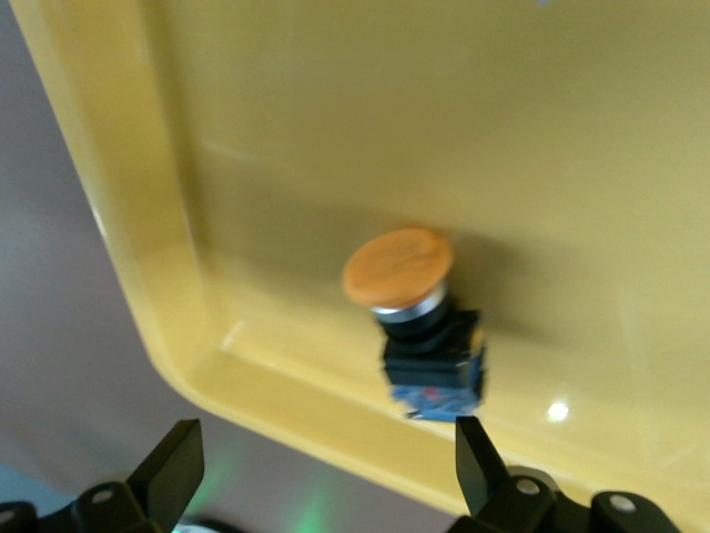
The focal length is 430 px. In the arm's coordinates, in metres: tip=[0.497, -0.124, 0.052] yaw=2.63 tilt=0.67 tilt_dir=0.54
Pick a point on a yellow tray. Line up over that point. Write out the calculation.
Yellow tray: pixel (250, 139)
Going straight down, the gripper lands at: (375, 325)
Error right in the picture ~ -0.053 m
Error up in the picture ~ 0.085 m
Picture right, in the arm's axes = (cos(yaw), sin(yaw)) = (cos(2.63), sin(2.63)) = (-0.872, 0.490)
Picture up, in the arm's axes = (-sin(yaw), cos(yaw)) = (-0.490, -0.872)
Move = error right * picture right + error up * picture up = -0.053 * (-0.872, 0.490) + 0.085 * (-0.490, -0.872) = (0.005, -0.100) m
Target = tip + move = (0.497, -0.124) + (0.005, -0.100) = (0.502, -0.224) m
Length of the move = sqrt(0.005**2 + (-0.100)**2) = 0.100 m
Lined up already (within 0.02 m)? 0.100 >= 0.02, so no
